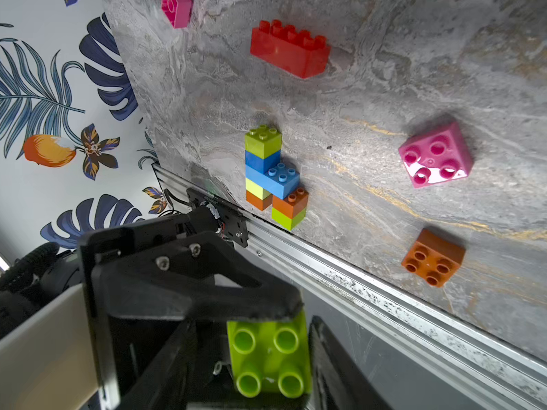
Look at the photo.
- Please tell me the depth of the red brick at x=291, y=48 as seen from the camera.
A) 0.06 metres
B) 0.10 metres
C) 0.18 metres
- C) 0.18 metres
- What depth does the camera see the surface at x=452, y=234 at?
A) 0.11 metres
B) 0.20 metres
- B) 0.20 metres
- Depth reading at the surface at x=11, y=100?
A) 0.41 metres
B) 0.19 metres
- A) 0.41 metres
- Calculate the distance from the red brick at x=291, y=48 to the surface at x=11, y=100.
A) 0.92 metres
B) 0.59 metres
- B) 0.59 metres
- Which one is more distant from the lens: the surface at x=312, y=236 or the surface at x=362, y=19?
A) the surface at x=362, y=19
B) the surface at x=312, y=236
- B) the surface at x=312, y=236
